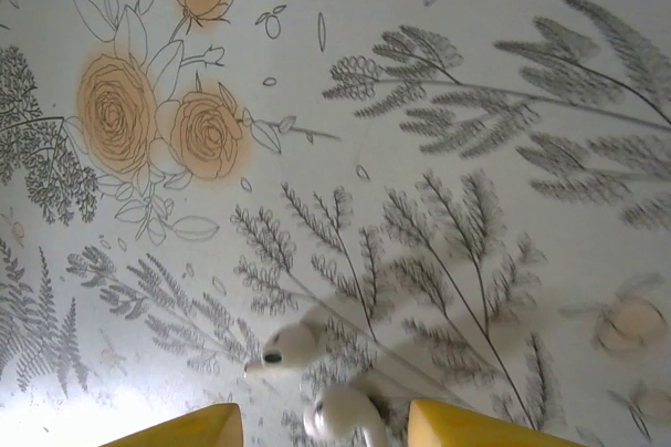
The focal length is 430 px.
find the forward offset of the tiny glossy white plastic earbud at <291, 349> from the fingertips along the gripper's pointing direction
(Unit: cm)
3.0cm.

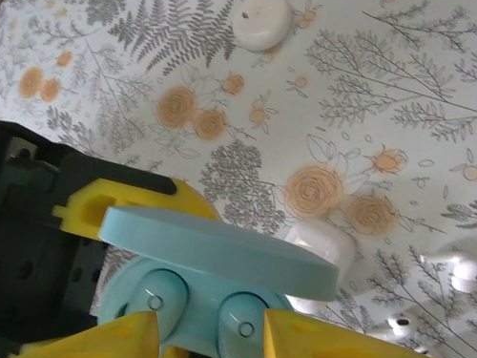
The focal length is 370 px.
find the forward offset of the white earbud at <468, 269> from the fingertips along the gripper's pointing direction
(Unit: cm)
9.8cm.

